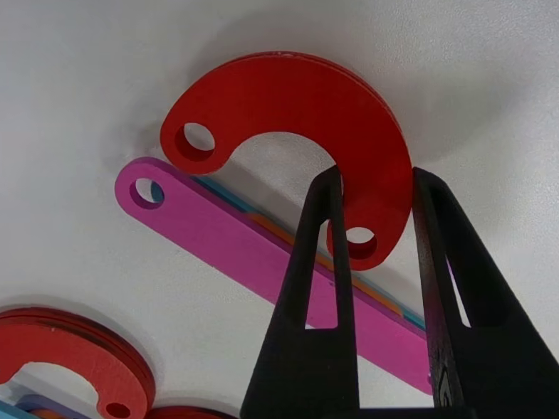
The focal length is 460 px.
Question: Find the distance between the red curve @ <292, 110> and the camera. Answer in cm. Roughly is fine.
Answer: 11 centimetres

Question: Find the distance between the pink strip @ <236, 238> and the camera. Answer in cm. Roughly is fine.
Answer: 14 centimetres

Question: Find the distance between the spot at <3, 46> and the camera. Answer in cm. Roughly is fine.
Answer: 13 centimetres

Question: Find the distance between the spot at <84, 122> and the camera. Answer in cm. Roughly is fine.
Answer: 14 centimetres

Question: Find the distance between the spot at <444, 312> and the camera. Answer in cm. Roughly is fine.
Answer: 8 centimetres

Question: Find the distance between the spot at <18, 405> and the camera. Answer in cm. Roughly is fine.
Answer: 21 centimetres

